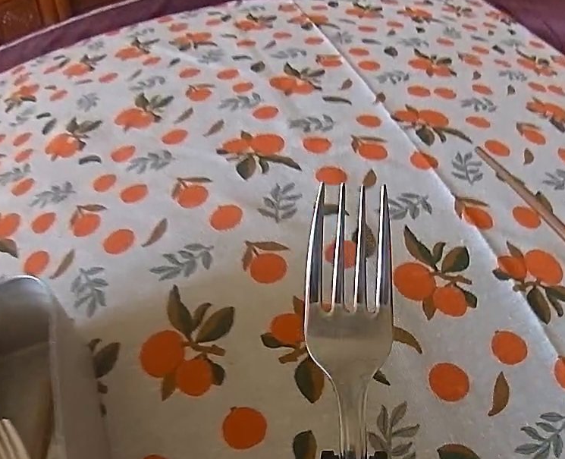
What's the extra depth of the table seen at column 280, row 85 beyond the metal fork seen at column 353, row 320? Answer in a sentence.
I'd say 26.6 centimeters.
